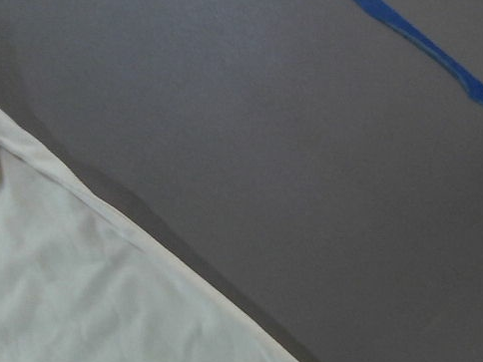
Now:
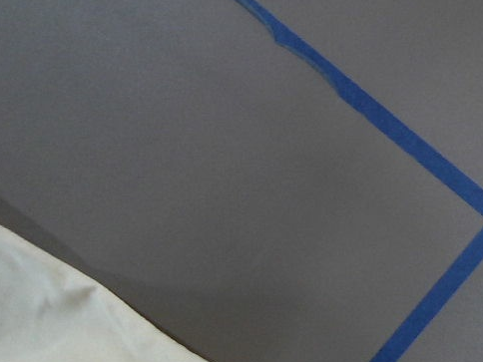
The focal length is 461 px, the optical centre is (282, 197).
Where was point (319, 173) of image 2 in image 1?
out of view
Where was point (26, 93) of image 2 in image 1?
[210, 133]
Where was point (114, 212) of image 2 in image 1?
[285, 258]
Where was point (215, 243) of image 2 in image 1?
[388, 300]
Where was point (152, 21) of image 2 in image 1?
[339, 71]
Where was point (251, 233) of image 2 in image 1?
[429, 293]
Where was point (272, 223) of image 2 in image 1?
[453, 285]
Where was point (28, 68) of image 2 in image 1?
[214, 110]
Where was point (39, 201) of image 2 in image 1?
[211, 240]
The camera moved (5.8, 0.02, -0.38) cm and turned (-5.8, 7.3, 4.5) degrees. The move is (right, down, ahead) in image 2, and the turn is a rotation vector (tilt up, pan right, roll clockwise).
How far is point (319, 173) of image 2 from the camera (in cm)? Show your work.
Match in image 1: out of view, so can't triangulate
Depth by eye ~ 22.8 cm
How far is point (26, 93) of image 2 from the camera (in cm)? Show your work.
Match in image 1: (210, 133)
Lens distortion: small
With the camera's turn undone = (210, 133) rotated by (5.8, -7.3, -4.5) degrees = (139, 90)
Disparity in x = 139 - 26 = 113 px
Pixels from centre = 139 - 282 = -143 px
Depth = (focal length * move right - pixels from centre * move ahead) / disparity = (461 * 5.8 - (-143) * (-0.38)) / 113 = (2673.8 - 54.34) / 113 = 2619.46 / 113 = 23.2 cm
